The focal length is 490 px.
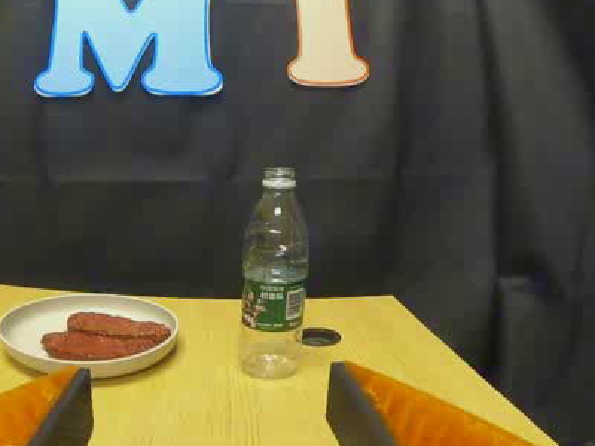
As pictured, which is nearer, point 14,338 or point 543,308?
point 14,338

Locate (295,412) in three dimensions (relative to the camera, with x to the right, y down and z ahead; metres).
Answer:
(0.004, 0.188, 0.394)

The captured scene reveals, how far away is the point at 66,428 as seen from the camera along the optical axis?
0.108 metres

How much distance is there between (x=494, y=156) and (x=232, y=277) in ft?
1.808

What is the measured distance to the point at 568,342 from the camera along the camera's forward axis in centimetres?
80.6

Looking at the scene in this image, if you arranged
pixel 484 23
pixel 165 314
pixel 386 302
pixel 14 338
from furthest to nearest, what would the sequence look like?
pixel 484 23
pixel 386 302
pixel 165 314
pixel 14 338

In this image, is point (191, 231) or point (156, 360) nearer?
point (156, 360)

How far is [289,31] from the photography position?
80.2 cm

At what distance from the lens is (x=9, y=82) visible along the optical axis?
2.271ft

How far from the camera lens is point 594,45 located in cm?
76.0

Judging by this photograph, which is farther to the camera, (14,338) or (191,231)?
(191,231)

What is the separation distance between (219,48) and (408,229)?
510 millimetres

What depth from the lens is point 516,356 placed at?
844 millimetres

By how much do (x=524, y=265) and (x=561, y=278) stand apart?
82 millimetres

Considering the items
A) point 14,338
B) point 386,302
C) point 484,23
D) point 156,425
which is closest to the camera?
point 156,425

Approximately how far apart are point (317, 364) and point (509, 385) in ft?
1.872

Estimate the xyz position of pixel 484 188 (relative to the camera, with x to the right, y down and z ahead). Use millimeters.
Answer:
(357, -68, 879)

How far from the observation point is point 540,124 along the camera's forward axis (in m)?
0.835

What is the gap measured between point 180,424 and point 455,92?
79.5 cm

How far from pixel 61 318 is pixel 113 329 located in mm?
81

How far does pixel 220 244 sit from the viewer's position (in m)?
0.819

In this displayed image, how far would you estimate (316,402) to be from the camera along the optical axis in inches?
16.32

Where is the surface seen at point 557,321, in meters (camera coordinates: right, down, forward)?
(0.500, 0.221, 0.820)
